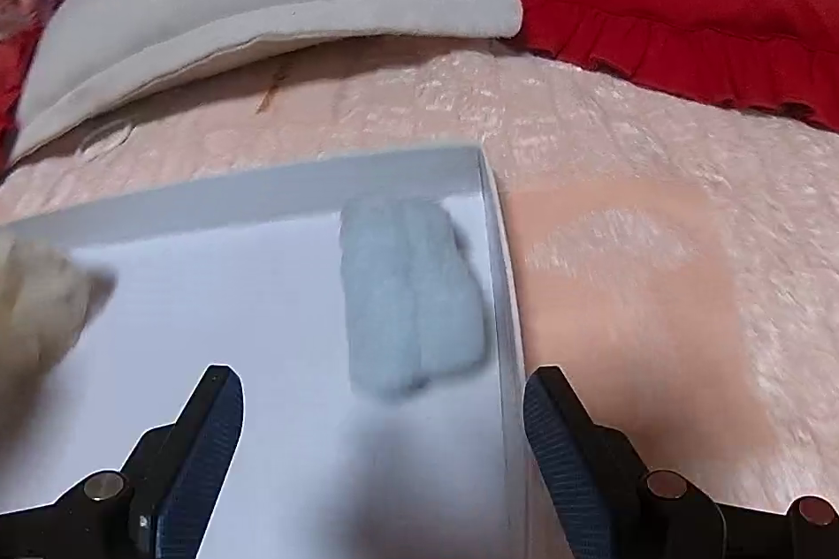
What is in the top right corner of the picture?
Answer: It is a piece of red fabric with a ruffled edge.
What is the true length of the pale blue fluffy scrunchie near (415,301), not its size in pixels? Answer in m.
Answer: It measures roughly 0.075 m.
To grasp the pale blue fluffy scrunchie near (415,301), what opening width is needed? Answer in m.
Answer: roughly 0.052 m
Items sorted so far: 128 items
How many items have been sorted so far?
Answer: 128 items
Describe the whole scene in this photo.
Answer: A black two-fingered gripper is open above a shallow white box resting on a textured pink cover. In the box are a pale blue fluffy item and, at the left edge, a cream fluffy item. Cream and red fabrics lie along the top of the view.
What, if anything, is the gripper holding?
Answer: The gripper is open and holding nothing.
